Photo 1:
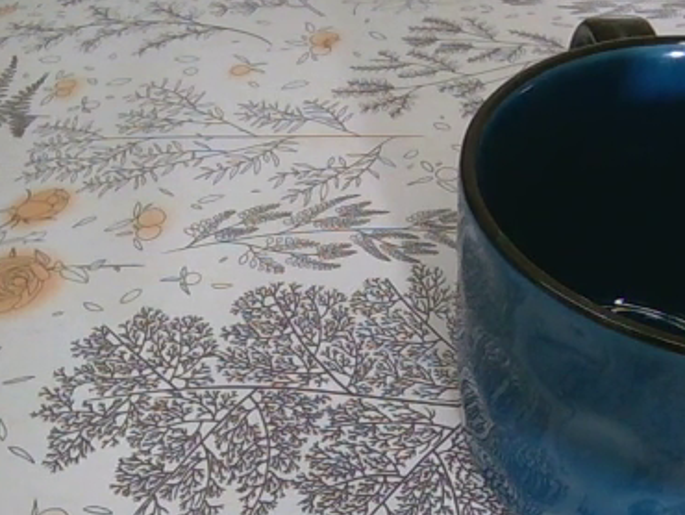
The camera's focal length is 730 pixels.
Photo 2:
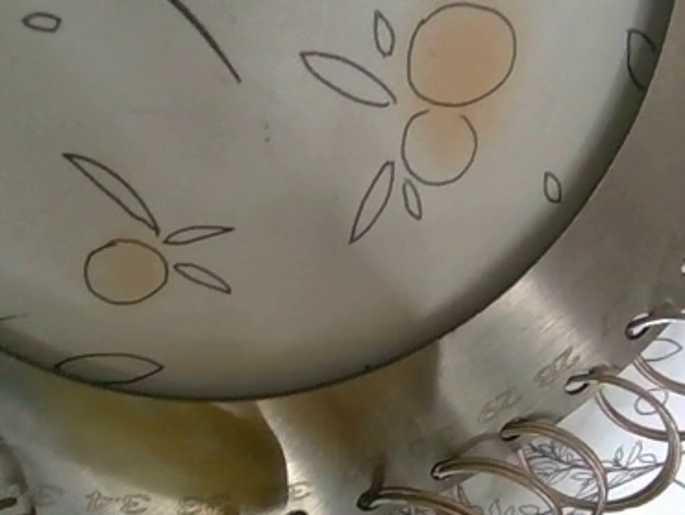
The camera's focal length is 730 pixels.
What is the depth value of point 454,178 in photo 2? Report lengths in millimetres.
Looks like 85 millimetres.
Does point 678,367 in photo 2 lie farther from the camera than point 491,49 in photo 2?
yes
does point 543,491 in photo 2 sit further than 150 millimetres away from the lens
no
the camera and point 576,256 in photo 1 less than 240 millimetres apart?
yes
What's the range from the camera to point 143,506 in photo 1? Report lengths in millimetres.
I'd estimate 181 millimetres.
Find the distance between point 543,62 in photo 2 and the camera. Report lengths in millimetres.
It's roughly 82 millimetres from the lens.
